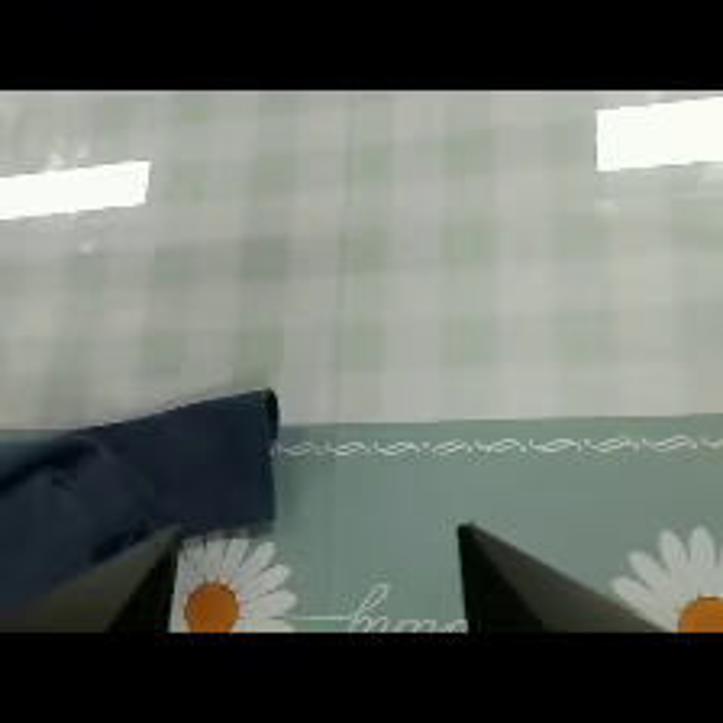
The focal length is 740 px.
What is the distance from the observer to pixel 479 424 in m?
0.515

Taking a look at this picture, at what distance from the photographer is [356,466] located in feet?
1.716

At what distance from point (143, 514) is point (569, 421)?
0.308 m

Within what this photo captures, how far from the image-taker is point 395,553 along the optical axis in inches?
19.60

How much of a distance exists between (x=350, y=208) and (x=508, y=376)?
186 mm

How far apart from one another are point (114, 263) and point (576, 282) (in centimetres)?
37.1

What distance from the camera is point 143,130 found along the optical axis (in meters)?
0.659

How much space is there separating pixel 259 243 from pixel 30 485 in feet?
0.854

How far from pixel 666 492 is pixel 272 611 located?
269 mm

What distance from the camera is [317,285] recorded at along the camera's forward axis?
1.891ft

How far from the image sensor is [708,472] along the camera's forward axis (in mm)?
471

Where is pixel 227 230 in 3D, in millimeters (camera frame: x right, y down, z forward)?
(-71, -141, 609)

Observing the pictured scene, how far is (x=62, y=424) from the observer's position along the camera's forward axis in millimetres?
594

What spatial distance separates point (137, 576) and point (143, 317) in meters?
0.469

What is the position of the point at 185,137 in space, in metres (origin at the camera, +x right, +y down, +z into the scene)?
(-0.112, -0.231, 0.646)

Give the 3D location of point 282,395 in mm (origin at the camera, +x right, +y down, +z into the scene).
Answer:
(-24, -5, 557)

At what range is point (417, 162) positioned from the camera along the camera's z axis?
0.586m

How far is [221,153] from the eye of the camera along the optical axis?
2.075 feet
